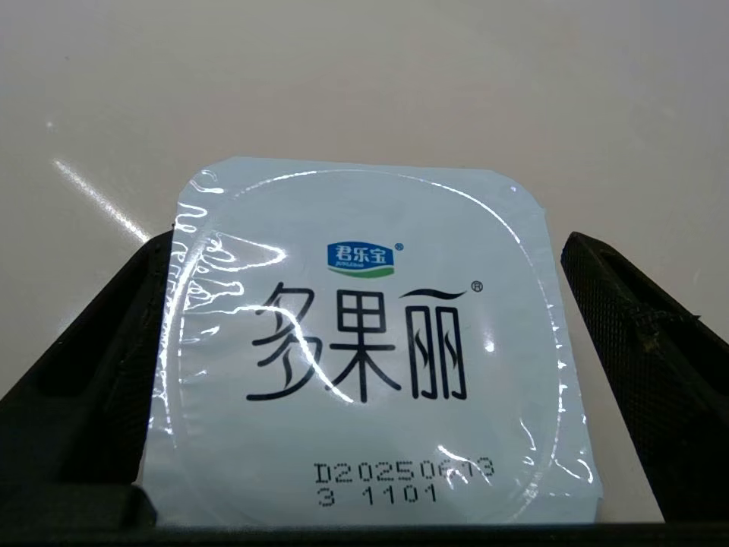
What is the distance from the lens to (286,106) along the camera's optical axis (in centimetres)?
18.3

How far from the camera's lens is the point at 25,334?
0.13 m

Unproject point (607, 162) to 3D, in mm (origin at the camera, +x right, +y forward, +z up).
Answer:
(89, 186, 41)

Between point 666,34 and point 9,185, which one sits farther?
point 666,34

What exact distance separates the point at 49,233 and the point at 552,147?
0.18 metres

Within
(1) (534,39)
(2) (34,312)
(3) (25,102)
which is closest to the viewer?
(2) (34,312)

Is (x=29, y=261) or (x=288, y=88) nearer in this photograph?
(x=29, y=261)

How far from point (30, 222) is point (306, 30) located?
0.423 ft

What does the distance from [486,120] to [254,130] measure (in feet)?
0.28

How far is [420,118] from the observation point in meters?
0.19

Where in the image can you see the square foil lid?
[368,341]

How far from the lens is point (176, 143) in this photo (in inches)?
6.68

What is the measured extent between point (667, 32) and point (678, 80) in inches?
1.24

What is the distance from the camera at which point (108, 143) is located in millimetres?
167

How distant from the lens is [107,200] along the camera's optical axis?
6.15 inches

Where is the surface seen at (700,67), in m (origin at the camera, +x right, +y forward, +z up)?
(0.143, 0.217, 0.088)

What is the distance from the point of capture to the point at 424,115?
0.19m

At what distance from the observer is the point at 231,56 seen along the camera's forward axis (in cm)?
19.2
